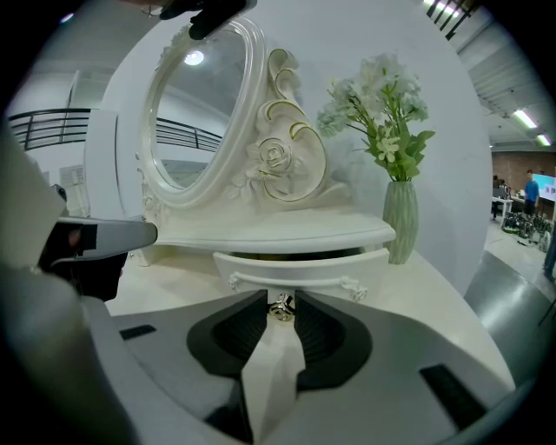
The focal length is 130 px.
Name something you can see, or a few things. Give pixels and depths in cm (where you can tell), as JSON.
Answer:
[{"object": "cream-white dressing table", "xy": [434, 299]}, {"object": "raised shelf", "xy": [279, 230]}, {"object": "small shiny metal knob", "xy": [281, 308], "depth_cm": 9.6}, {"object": "cream curved-front drawer", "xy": [299, 268], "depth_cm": 9.9}]

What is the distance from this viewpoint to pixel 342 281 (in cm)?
9.7

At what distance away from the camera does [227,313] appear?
0.064 metres

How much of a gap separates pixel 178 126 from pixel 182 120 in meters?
0.214

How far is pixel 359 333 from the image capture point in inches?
1.74

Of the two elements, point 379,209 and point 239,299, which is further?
point 379,209

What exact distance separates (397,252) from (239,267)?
0.701 feet

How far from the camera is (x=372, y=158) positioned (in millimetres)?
217

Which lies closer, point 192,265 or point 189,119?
point 192,265

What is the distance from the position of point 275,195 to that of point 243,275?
0.158 meters

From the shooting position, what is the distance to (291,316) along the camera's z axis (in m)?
0.096

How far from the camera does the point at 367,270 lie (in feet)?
0.312

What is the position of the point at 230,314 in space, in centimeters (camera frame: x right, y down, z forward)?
(-2.8, 5.2, 6.4)

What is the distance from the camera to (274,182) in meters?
0.226

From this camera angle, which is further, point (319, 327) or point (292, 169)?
point (292, 169)

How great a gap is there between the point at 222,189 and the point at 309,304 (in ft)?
0.881

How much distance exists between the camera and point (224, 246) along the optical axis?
131mm

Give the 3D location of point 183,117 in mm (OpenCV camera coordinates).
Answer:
(-2946, -3255, 2786)
